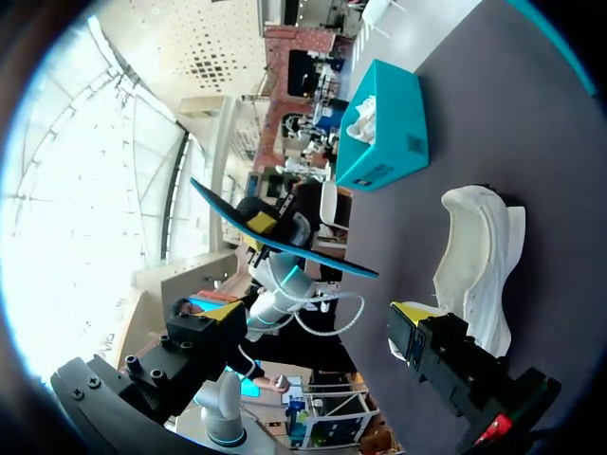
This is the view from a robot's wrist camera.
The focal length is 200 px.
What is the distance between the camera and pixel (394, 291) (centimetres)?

47.9 centimetres

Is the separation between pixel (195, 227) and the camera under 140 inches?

no

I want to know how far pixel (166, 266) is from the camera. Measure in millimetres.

5274 millimetres

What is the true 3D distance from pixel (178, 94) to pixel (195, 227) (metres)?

5.312 metres

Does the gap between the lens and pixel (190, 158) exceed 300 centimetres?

yes

